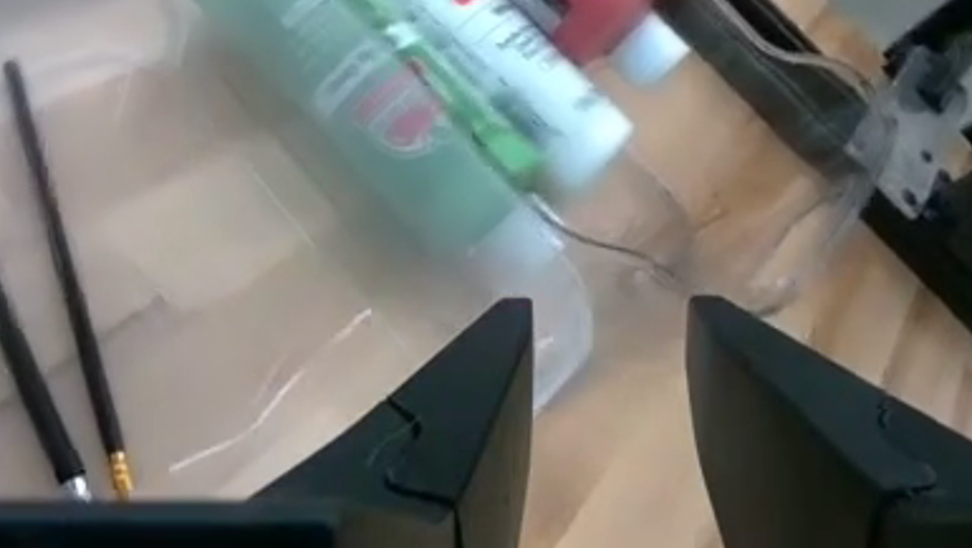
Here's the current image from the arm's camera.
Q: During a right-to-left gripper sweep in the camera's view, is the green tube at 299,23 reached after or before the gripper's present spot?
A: After.
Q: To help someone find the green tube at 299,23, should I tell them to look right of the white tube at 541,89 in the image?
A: No.
